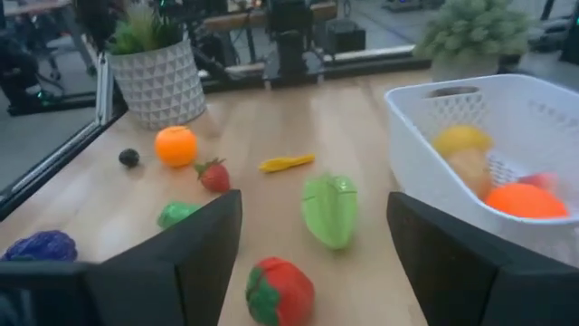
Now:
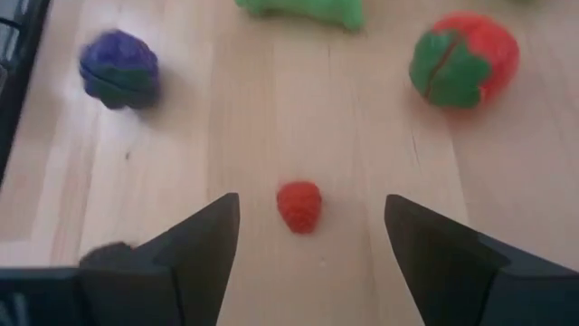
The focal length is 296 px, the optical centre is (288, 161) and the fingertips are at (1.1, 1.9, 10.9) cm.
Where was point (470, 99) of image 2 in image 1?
[273, 319]
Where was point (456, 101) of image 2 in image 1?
[266, 320]
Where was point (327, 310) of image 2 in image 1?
out of view
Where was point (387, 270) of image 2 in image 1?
out of view
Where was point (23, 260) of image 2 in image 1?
out of view
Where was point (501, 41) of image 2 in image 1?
[290, 277]
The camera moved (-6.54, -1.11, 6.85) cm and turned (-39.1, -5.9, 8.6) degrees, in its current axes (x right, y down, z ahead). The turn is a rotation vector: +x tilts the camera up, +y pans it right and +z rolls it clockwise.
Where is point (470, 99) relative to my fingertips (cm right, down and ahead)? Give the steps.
In image 1: (273, 319)
Lens distortion: small
With the camera's turn undone = (273, 319) rotated by (39.1, 5.9, -8.6) degrees = (311, 102)
Disparity in x = 311 - 470 = -159 px
Pixels from centre = 311 - 288 = 23 px
Depth = (focal length × move right - pixels from centre × move ahead) / disparity = (296 × (-6.54) - 23 × 6.85) / (-159) = (-1935.84 - 157.55) / (-159) = -2093.39 / (-159) = 13.2 cm
Right of the camera ≈ 8.3 cm
Down from the camera ≈ -2.8 cm
Offset = (right, down, depth) - fingertips = (8.3, -2.8, 13.2) - (1.1, 1.9, 10.9) = (7.2, -4.7, 2.3) cm
Would closing now pinch that exact spot? no
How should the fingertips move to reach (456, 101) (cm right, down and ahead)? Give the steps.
In image 1: (266, 320)
Lens distortion: small
With the camera's turn undone = (266, 320) rotated by (39.1, 5.9, -8.6) degrees = (305, 104)
Disparity in x = 305 - 456 = -151 px
Pixels from centre = 305 - 288 = 17 px
Depth = (focal length × move right - pixels from centre × move ahead) / disparity = (296 × (-6.54) - 17 × 6.85) / (-151) = (-1935.84 - 116.45) / (-151) = -2052.29 / (-151) = 13.6 cm
Right of the camera = (x - centre x) × depth / focal length = (456 - 288) × 13.6 / 296 = 7.7 cm
Down from the camera = (y - centre y) × depth / focal length = (101 - 161) × 13.6 / 296 = -2.8 cm
Offset = (right, down, depth) - fingertips = (7.7, -2.8, 13.6) - (1.1, 1.9, 10.9) = (6.6, -4.7, 2.7) cm
Would closing now pinch that exact spot? no
